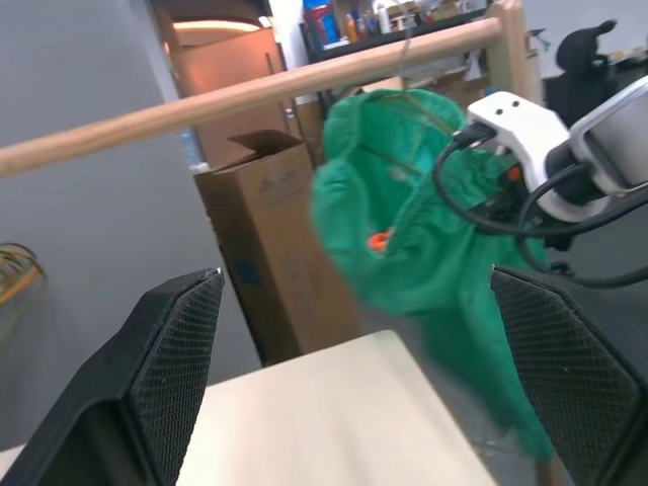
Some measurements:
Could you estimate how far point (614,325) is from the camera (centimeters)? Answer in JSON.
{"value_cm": 6.7}
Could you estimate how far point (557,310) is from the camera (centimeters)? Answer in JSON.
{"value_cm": 7.5}
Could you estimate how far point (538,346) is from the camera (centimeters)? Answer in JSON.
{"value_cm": 8.3}
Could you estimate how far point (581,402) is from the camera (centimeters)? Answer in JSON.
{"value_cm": 7.0}
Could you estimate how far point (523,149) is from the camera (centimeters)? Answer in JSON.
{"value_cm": 28.6}
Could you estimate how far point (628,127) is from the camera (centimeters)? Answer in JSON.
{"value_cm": 23.0}
